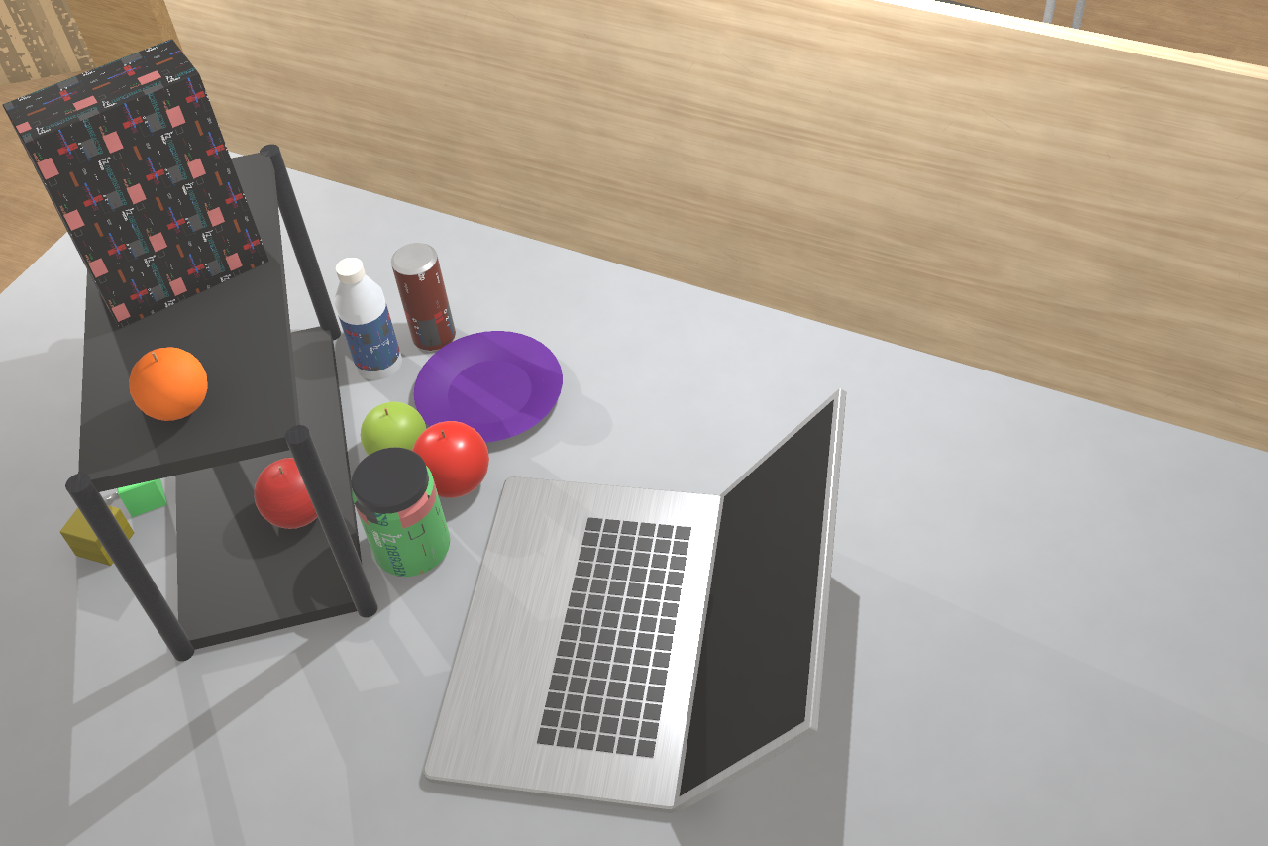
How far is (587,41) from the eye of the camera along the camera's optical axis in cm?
155.9

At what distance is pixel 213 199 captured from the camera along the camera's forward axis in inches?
48.53

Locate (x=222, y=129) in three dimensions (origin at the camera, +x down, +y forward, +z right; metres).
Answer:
(-0.441, 2.008, -0.618)

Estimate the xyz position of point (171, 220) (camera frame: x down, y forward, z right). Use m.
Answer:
(-0.185, 1.222, -0.422)

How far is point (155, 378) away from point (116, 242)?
15.1cm

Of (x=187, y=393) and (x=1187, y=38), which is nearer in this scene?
(x=187, y=393)

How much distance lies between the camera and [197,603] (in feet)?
4.52

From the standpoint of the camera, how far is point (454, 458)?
141.2cm

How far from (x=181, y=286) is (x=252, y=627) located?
0.35 m

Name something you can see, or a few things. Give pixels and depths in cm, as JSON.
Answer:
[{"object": "can", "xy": [423, 295], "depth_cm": 153.8}, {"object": "plate", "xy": [489, 383], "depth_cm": 156.7}]

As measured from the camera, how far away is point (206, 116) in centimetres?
117.5

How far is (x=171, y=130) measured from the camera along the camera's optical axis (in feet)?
3.82

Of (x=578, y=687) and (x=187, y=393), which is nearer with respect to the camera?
(x=187, y=393)

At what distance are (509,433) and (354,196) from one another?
503mm

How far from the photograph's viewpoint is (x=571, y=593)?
1.36 meters

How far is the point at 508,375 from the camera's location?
1.57 meters

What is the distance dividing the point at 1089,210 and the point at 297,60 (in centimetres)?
105.5

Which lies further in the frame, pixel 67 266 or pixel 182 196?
pixel 67 266
